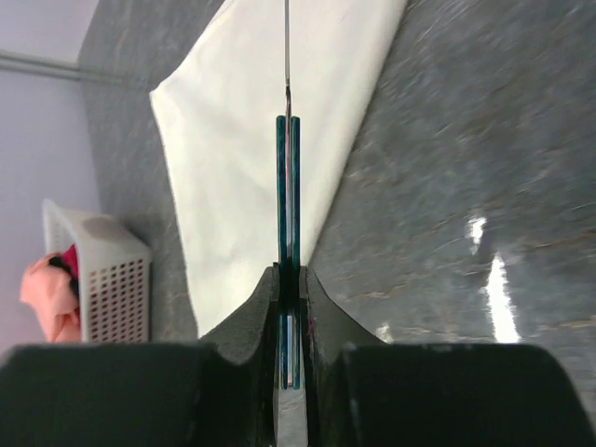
what is the distance from camera to the point at 83,332 minus the distance to the point at 365,193 Answer: 23.8 centimeters
Does the point at 84,156 lie beyond 200 centimeters of the camera? Yes or no? Answer: No
Measure how far the point at 36,295 and the point at 411,144 are from each other. Answer: 58.8 centimeters
